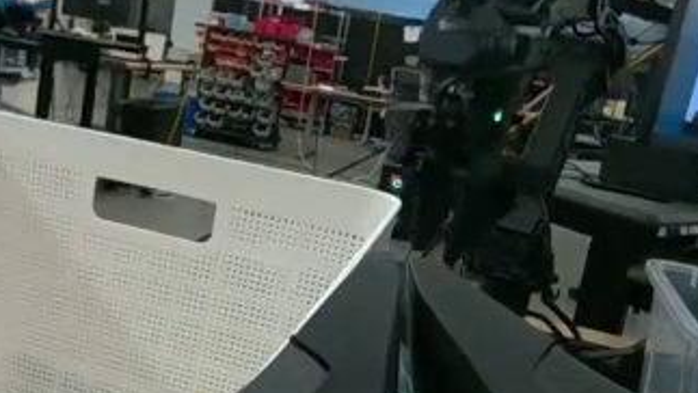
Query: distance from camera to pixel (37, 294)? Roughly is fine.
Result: 44 cm
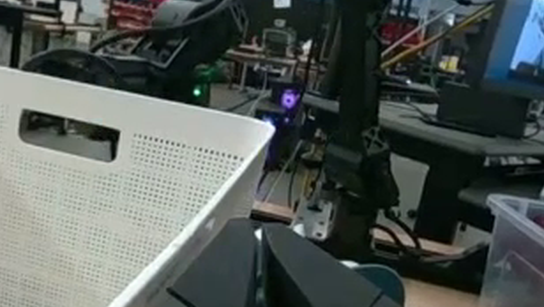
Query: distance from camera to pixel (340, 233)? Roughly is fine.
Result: 73 cm
